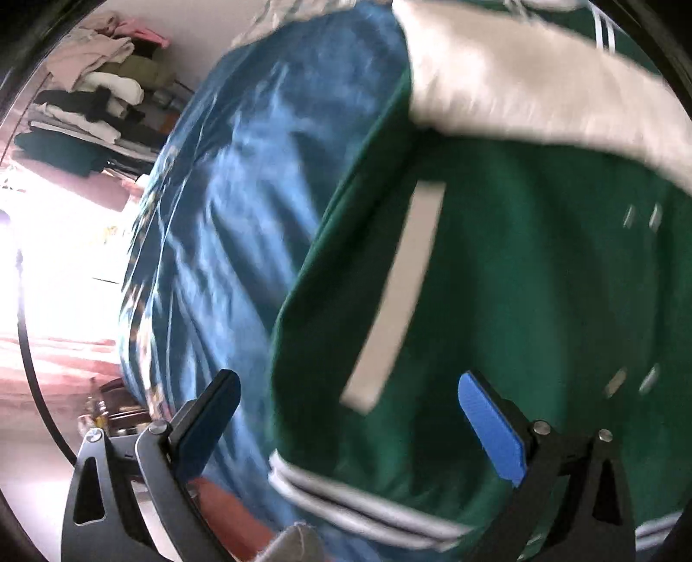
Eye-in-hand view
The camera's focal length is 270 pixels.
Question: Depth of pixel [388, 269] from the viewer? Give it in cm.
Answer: The depth is 18.6cm.

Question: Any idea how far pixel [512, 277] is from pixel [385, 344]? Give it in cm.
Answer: Around 9.7cm.

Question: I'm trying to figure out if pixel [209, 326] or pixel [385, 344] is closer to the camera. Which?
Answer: Pixel [385, 344] is closest.

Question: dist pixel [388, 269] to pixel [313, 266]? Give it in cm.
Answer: It's about 5.4cm.

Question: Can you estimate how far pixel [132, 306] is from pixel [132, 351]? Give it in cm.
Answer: Around 8.7cm.

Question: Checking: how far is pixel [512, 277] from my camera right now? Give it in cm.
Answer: 14.6cm.

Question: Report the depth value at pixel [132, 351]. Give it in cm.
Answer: Approximately 37.2cm.

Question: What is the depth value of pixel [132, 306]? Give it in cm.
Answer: The camera is 38.7cm from pixel [132, 306].

